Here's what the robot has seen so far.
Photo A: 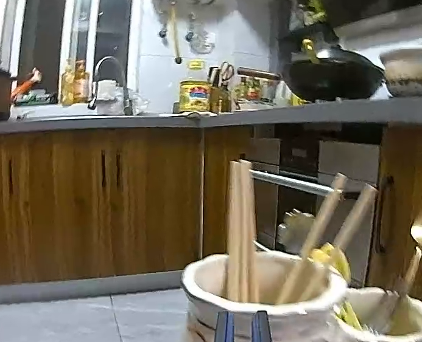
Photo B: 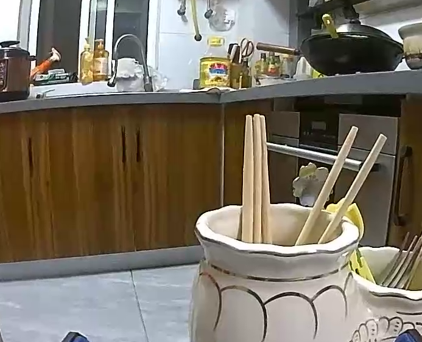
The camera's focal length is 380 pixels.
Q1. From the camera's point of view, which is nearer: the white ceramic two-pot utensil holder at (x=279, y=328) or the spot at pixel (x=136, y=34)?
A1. the white ceramic two-pot utensil holder at (x=279, y=328)

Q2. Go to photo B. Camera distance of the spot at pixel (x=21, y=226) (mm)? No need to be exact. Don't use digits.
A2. one thousand four hundred sixty-five millimetres

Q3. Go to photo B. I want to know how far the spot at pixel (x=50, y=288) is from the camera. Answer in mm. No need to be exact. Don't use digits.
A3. one thousand four hundred thirty-six millimetres

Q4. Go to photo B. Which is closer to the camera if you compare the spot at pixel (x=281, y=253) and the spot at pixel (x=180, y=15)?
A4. the spot at pixel (x=281, y=253)

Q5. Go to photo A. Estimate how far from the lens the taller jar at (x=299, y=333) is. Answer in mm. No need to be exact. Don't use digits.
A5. one hundred fifty-four millimetres

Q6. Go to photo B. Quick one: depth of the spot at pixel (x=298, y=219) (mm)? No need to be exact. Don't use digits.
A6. two hundred twenty-one millimetres

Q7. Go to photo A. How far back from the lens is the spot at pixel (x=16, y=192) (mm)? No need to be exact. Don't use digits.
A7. one thousand four hundred five millimetres

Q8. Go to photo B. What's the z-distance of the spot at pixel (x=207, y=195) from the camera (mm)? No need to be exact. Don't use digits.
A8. one thousand six hundred ninety millimetres

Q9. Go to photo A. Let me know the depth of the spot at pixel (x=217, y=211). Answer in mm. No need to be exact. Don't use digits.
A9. one thousand five hundred seventeen millimetres

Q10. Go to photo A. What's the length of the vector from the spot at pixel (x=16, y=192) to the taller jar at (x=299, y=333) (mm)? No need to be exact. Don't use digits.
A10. one thousand five hundred nine millimetres

